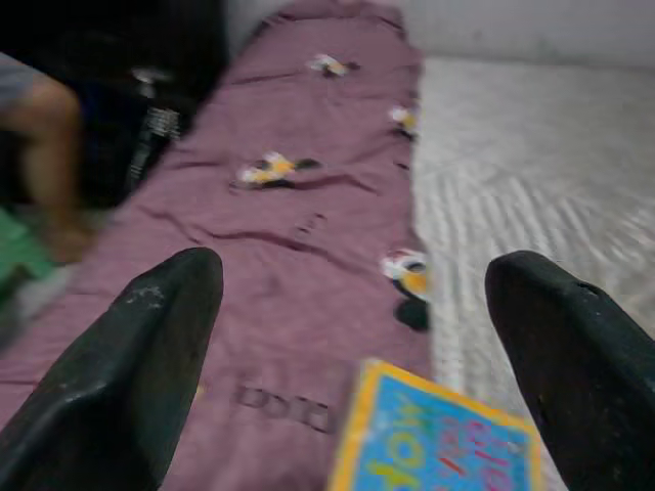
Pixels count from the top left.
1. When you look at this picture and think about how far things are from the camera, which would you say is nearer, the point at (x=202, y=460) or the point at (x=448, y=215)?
The point at (x=202, y=460)
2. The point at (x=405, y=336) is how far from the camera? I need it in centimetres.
46.2 cm
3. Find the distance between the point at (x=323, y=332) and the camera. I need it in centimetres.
45.6 cm
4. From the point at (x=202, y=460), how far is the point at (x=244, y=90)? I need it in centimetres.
79.4 cm
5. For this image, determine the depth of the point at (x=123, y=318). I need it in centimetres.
6.5 cm
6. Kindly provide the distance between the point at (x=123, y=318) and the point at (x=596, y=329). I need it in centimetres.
7.3 cm
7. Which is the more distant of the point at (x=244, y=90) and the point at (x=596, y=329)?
The point at (x=244, y=90)
